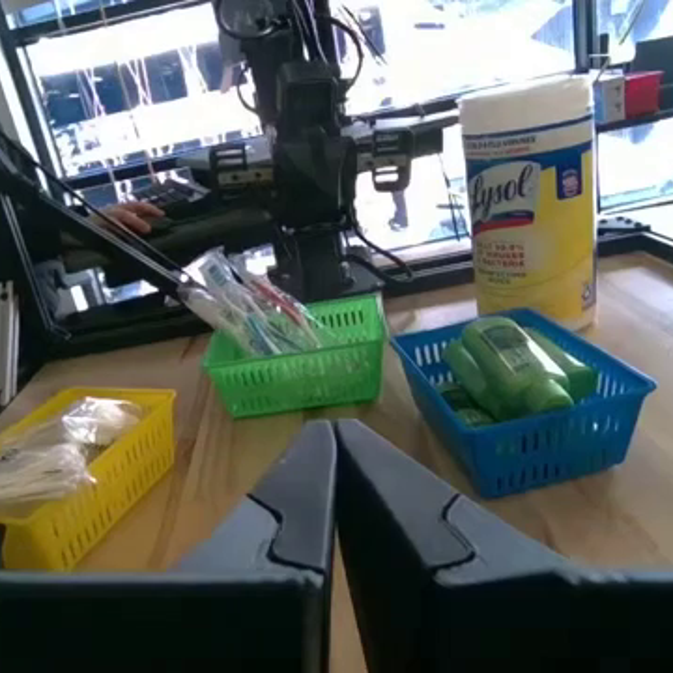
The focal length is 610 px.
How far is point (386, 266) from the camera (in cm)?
74.9
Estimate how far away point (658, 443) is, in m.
0.371
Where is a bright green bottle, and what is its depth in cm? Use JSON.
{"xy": [505, 371], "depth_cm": 35.8}
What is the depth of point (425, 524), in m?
0.067
